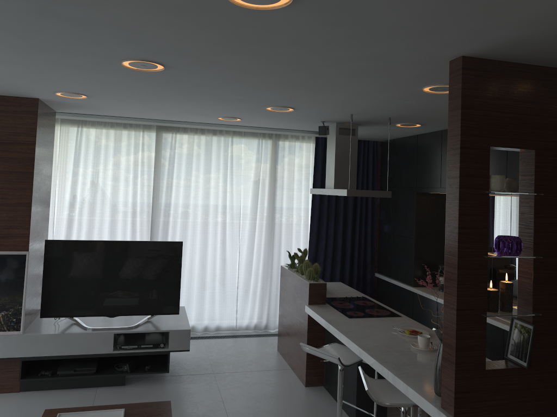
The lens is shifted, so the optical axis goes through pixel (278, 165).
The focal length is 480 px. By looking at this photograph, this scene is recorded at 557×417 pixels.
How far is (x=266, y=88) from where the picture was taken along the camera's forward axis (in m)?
3.44

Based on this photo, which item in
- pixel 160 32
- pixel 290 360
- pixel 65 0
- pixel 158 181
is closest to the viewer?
pixel 65 0

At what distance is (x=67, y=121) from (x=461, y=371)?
501 cm

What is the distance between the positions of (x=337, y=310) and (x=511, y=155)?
6.74 ft

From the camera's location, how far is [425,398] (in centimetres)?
254

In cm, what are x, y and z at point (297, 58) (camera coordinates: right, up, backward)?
(10, 58, -262)

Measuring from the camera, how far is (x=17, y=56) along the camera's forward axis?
9.23 feet

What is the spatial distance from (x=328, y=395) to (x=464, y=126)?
3.01 m

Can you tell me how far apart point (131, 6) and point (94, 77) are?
5.00 feet

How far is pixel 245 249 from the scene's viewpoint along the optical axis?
6197mm

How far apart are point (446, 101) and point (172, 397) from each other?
335cm

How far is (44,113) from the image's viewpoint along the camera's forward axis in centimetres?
448

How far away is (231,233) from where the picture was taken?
6109 mm

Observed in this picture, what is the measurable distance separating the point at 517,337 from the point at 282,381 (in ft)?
8.71

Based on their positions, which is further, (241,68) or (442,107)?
(442,107)

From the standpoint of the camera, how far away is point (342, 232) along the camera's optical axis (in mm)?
6412

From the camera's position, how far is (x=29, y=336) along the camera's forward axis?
411 centimetres

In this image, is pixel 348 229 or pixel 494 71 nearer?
pixel 494 71

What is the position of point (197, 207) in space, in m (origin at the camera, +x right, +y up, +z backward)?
(-1.02, -0.53, -6.02)

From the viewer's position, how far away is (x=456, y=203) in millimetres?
2413

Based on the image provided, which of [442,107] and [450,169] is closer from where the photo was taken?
[450,169]

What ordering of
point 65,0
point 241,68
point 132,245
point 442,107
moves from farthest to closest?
point 132,245, point 442,107, point 241,68, point 65,0

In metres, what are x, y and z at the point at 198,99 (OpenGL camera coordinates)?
(-0.67, 0.55, -3.99)
